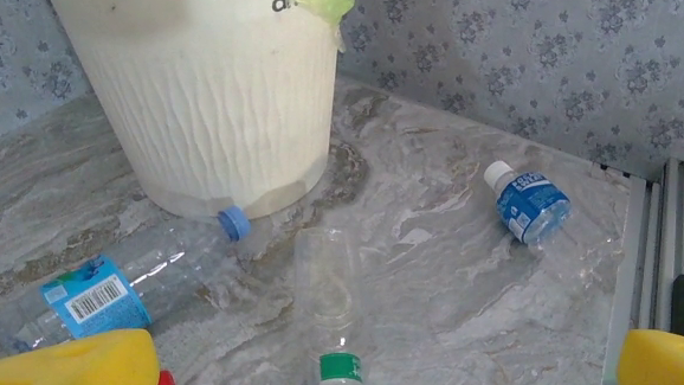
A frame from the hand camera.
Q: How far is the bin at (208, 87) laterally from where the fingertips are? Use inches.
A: left: 5.4 in
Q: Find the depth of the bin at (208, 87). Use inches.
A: about 14.0 in
